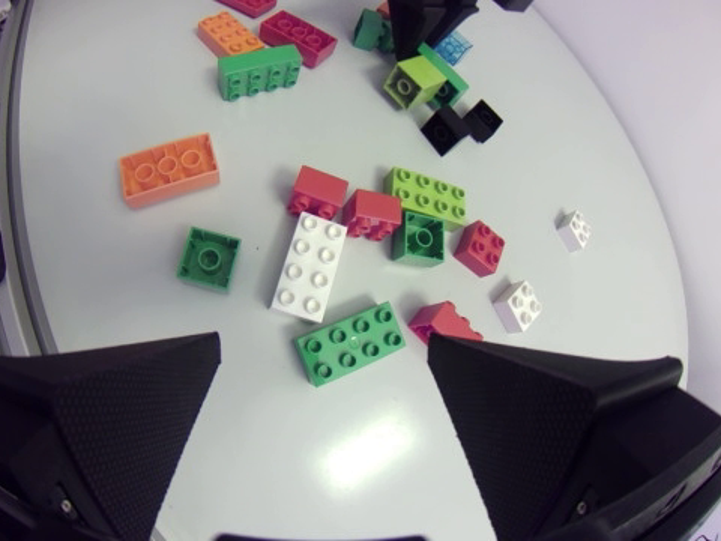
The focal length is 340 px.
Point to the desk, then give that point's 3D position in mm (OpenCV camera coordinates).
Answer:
(104, 256), at (-164, -7, 176)

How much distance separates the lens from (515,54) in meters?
0.39

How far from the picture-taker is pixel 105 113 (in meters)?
0.19

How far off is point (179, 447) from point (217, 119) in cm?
22.4

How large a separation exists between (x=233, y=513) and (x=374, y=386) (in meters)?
0.13

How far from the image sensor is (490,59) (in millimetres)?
359

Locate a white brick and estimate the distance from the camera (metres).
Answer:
[308, 266], 0.203 metres

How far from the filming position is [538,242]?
305mm

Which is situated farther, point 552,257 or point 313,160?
point 552,257

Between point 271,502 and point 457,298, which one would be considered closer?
point 271,502

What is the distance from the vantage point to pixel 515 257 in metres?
0.29

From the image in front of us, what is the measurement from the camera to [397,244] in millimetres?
235

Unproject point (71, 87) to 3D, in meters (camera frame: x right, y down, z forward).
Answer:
(-0.242, -0.154, 0.180)

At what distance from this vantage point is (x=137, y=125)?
0.20m

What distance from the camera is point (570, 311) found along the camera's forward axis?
0.997ft

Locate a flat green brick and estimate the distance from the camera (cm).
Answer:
[350, 344], 20.2 cm

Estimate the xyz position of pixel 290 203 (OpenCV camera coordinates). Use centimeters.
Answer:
(-4.4, -4.3, 21.3)

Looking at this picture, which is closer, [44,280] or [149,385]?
[149,385]

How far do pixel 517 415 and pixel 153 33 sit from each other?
0.36 m

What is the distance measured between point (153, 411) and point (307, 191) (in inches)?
6.23
